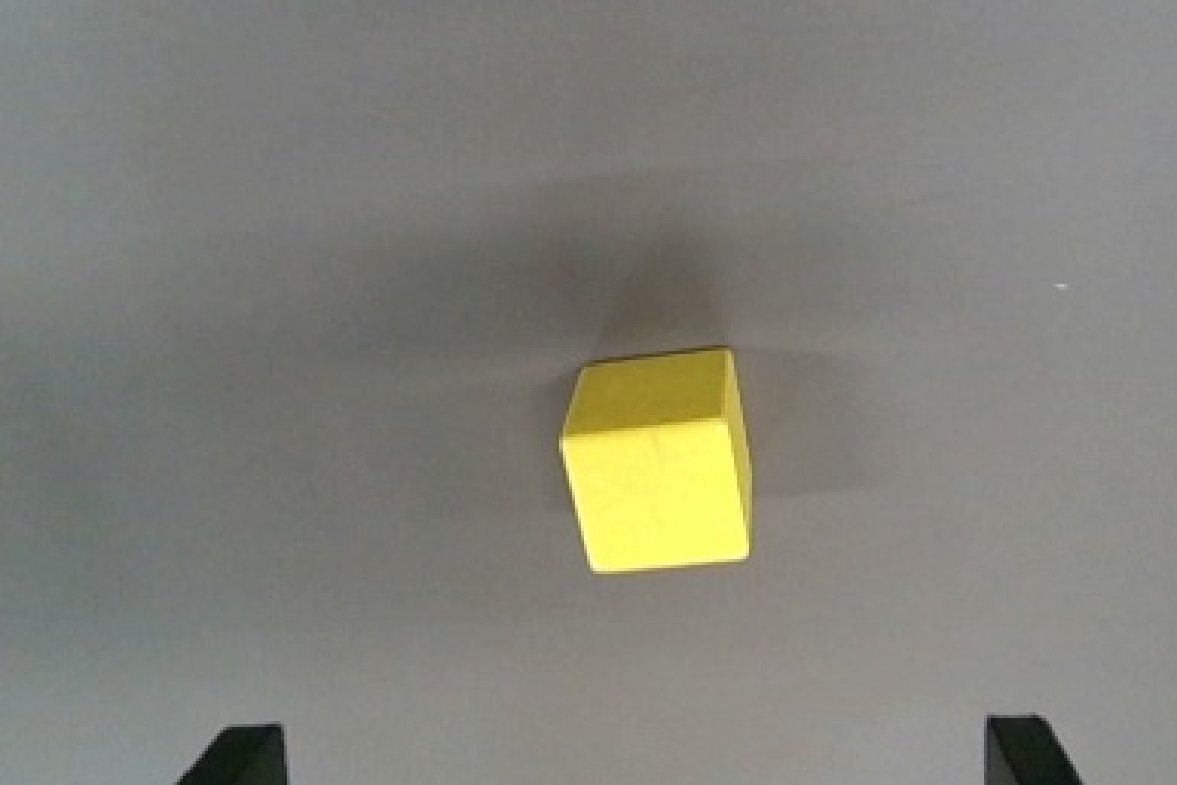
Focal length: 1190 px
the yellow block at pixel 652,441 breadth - 5.3 cm
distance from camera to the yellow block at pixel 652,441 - 34.0 cm
